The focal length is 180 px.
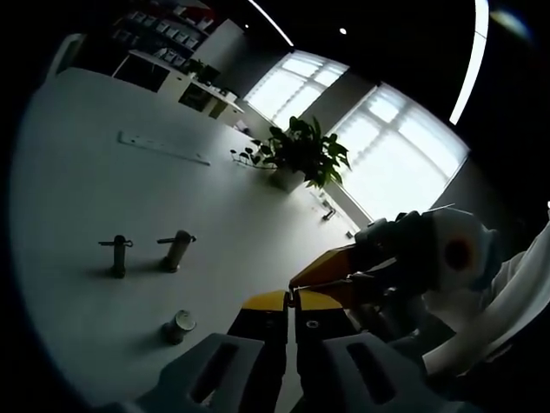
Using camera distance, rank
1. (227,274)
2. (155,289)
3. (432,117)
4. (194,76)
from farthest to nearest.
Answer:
(194,76), (432,117), (227,274), (155,289)

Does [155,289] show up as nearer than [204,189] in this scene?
Yes

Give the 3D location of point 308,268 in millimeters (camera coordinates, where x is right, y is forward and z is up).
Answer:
(24, 130, -46)

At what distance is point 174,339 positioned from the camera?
13.4cm

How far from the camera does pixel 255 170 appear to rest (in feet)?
2.60

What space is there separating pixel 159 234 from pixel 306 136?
0.74 m

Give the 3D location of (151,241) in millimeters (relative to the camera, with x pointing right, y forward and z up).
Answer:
(-178, 219, -48)

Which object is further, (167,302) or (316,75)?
(316,75)

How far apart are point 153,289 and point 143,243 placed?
0.227ft

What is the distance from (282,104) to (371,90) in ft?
5.61

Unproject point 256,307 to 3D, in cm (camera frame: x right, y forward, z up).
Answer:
(-1.1, 8.9, -5.4)

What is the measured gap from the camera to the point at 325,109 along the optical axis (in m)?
2.58

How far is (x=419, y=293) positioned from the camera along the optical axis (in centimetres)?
11.7

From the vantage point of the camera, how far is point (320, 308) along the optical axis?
3.25 inches

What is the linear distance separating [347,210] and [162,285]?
7.769 ft

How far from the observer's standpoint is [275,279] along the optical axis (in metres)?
0.35

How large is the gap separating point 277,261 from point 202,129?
0.65m

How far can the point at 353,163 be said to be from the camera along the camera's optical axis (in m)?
2.34

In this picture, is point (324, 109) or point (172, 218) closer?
point (172, 218)

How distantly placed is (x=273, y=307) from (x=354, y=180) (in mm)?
2497

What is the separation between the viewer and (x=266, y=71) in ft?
11.85

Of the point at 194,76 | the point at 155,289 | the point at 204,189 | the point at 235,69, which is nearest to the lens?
the point at 155,289

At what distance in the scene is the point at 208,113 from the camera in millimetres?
3087
